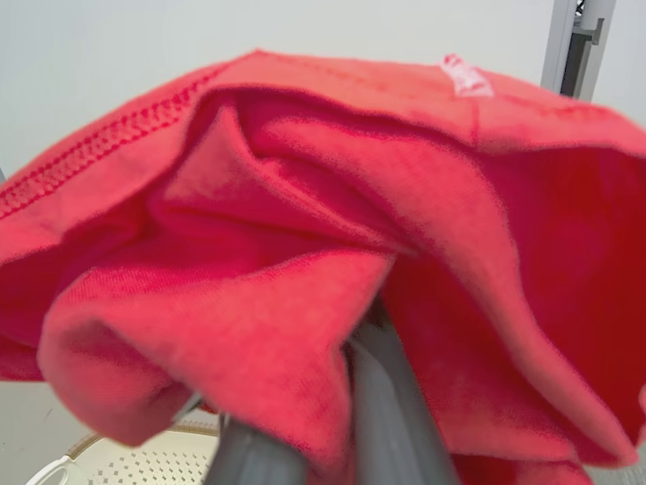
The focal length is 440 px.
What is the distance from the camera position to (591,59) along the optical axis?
0.58m

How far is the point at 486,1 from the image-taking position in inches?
22.11

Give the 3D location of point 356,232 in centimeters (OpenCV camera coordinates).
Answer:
(0.6, -0.2, 7.3)

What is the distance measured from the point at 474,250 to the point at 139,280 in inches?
2.29

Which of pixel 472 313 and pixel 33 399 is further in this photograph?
pixel 33 399

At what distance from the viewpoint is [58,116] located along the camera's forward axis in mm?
751

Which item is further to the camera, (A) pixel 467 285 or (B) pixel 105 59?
(B) pixel 105 59

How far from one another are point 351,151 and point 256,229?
0.075 feet

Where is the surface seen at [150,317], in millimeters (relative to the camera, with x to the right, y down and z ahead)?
(-28, 12, 72)

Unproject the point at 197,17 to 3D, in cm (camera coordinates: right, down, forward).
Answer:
(-18.3, -32.7, 62.8)

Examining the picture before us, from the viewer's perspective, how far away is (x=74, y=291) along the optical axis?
0.08m

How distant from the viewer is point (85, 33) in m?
0.67

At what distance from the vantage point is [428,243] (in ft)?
0.23

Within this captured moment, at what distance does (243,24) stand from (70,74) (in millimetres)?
308

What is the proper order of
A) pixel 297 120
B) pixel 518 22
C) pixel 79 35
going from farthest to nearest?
pixel 79 35
pixel 518 22
pixel 297 120

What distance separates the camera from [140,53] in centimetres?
67.0

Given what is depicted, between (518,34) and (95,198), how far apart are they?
0.65 metres

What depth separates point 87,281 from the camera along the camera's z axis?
79mm

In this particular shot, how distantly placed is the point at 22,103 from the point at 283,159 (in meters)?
0.88

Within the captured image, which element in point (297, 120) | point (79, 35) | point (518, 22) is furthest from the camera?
point (79, 35)

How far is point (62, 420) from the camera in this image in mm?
682

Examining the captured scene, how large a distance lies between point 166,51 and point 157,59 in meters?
0.02

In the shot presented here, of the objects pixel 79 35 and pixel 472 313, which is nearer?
pixel 472 313
